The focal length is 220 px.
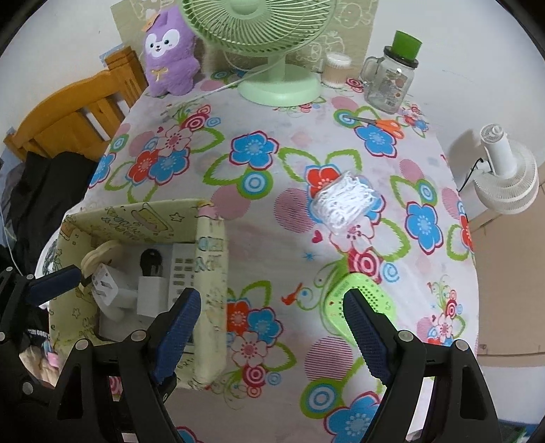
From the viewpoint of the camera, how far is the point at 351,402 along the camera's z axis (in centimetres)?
17.7

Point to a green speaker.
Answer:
[361, 286]

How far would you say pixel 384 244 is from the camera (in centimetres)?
25.9

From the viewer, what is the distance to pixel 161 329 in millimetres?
72

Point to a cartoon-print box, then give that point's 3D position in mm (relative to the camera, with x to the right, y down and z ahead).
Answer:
(210, 275), at (-48, 41, 159)

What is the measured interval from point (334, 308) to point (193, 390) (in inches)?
7.71

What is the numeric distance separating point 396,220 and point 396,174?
0.283 feet

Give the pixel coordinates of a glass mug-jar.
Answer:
(389, 78)

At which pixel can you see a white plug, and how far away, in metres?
(104, 286), 0.173 metres

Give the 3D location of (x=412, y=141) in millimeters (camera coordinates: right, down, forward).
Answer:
(278, -165, 345)

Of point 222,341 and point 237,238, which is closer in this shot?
point 222,341

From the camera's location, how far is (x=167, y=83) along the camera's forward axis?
361 millimetres

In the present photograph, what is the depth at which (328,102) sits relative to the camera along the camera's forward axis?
376 millimetres

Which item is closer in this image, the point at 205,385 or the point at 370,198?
the point at 205,385

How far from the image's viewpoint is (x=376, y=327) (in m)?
0.08

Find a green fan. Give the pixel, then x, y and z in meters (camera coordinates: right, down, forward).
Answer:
[280,85], at (0.016, -0.268, 0.366)

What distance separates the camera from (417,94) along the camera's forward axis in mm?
432

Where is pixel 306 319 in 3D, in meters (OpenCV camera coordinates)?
(0.039, 0.109, 0.224)

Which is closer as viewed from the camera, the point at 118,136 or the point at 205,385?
the point at 205,385

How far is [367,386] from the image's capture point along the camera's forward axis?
185 millimetres

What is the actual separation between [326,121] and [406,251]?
256 millimetres

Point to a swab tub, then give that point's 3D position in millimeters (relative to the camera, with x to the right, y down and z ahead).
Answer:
(336, 69), at (135, -322, 361)

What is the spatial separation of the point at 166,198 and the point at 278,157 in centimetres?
17.4
